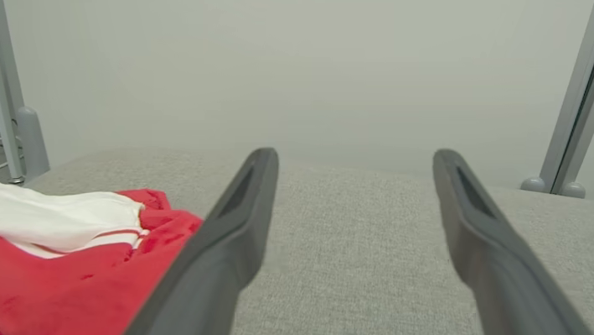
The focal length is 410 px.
In this image, the depth of the point at (148, 141) is roughly 826 mm.
The distance between the lens and the point at (75, 175) is 436 mm.
The point at (509, 24) is at a depth of 559 mm.
Checking the point at (342, 297) against the point at (462, 217), the one with less depth is the point at (462, 217).
Depth-wise, of the point at (146, 88) and the point at (502, 247), the nearer is the point at (502, 247).
